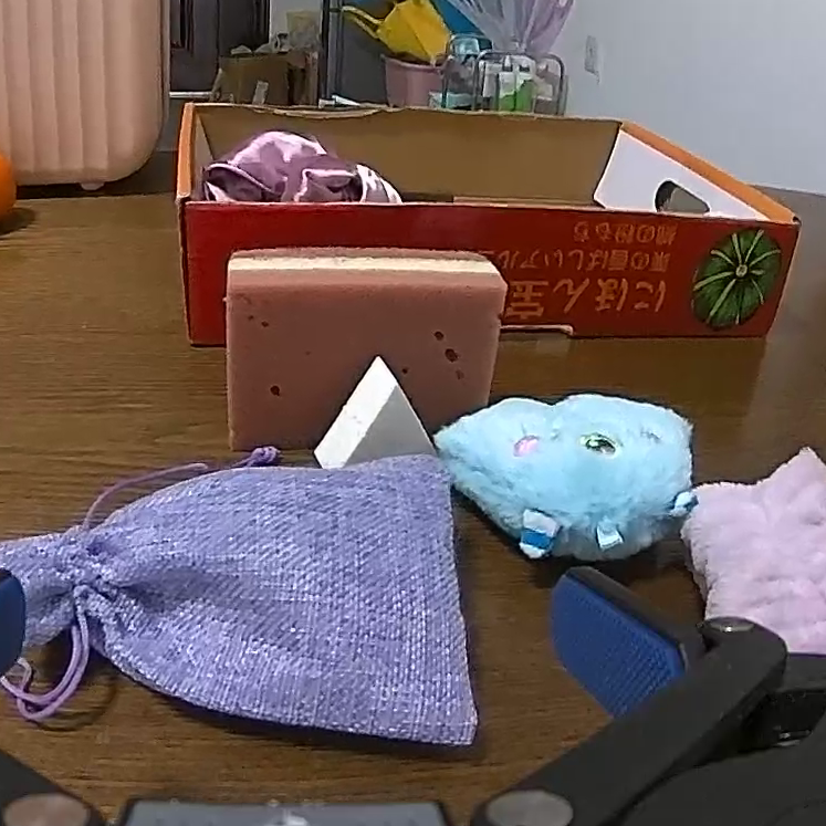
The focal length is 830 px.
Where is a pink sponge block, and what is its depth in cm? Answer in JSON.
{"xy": [310, 319], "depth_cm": 28.3}
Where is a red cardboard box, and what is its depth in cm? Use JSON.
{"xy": [612, 229], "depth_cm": 36.4}
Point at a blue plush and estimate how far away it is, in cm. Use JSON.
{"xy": [586, 479], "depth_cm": 23.7}
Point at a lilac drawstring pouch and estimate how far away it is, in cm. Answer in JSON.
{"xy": [268, 593], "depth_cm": 19.6}
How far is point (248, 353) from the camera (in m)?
0.287
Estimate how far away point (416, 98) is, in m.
2.626
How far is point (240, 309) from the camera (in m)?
0.279
